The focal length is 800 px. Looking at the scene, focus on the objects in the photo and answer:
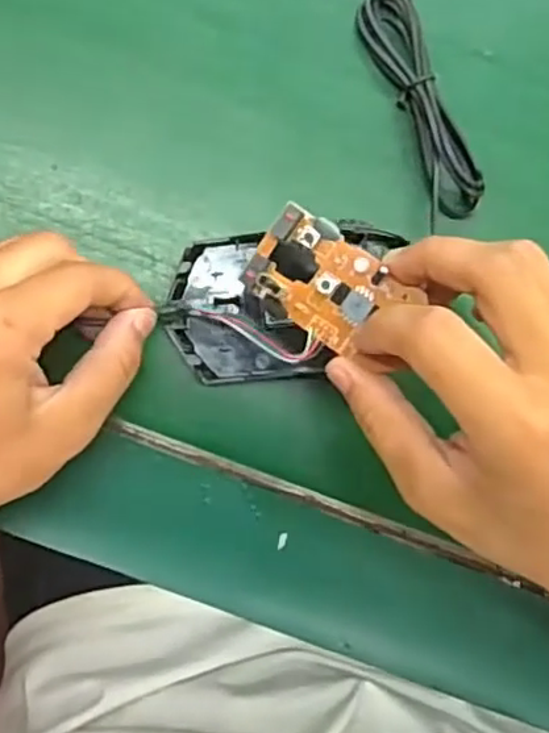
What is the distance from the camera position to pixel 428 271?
265 millimetres

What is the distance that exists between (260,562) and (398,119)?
20.1 cm

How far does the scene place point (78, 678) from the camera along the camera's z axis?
1.542 ft

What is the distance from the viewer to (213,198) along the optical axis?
34.7 centimetres

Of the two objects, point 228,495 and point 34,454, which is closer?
point 34,454

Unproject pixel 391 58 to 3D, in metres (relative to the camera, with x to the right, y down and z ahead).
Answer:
(0.052, -0.136, 0.343)

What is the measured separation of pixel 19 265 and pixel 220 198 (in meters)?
0.100

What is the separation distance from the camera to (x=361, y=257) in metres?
0.284

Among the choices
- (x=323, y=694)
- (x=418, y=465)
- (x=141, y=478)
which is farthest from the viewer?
(x=323, y=694)

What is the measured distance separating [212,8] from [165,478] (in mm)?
206

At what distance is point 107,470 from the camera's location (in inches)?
13.08

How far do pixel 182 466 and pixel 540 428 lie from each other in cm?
15.9

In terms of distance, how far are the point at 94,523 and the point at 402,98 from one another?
0.224 metres

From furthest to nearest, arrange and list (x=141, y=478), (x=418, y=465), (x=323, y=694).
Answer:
(x=323, y=694)
(x=141, y=478)
(x=418, y=465)

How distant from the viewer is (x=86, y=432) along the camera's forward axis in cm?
29.7

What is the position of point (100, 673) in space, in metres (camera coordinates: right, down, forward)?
(-0.098, 0.173, 0.467)

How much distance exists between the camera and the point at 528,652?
1.099ft

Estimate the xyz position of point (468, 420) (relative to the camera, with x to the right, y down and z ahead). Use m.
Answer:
(0.058, 0.016, 0.242)

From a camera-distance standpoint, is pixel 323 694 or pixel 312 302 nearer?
pixel 312 302

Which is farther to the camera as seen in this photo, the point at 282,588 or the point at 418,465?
the point at 282,588

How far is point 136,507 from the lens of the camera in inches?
13.15

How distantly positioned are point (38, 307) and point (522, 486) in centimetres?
16.6

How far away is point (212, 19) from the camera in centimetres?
34.3
